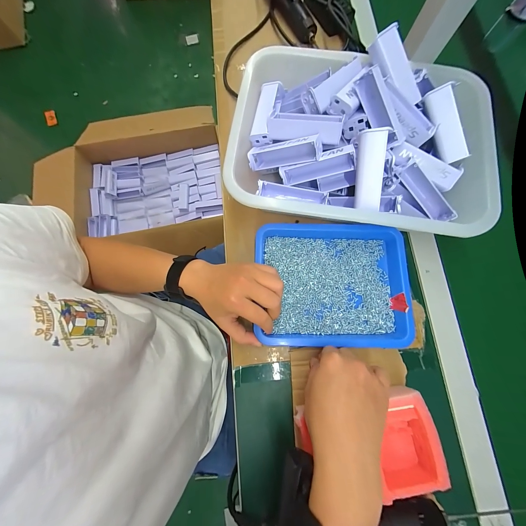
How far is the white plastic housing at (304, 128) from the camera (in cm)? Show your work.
Endpoints: (267, 127), (342, 131)
Physical size ~ 10.2 cm
Size in the image = sqrt((342 - 267)**2 + (131 - 127)**2) = 75 px
Focal length ~ 230 px
Depth = focal length * physical size / size in the image = 230 * 10.2 / 75 = 31.3 cm
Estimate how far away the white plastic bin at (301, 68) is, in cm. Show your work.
Endpoints: (232, 120), (497, 158)
Physical size ~ 39.3 cm
Size in the image = sqrt((497 - 232)**2 + (158 - 120)**2) = 268 px
Depth = focal length * physical size / size in the image = 230 * 39.3 / 268 = 33.7 cm
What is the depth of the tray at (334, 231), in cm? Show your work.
Endpoints: (253, 329), (415, 328)
Physical size ~ 23.8 cm
Size in the image = sqrt((415 - 253)**2 + (329 - 328)**2) = 162 px
Depth = focal length * physical size / size in the image = 230 * 23.8 / 162 = 33.8 cm
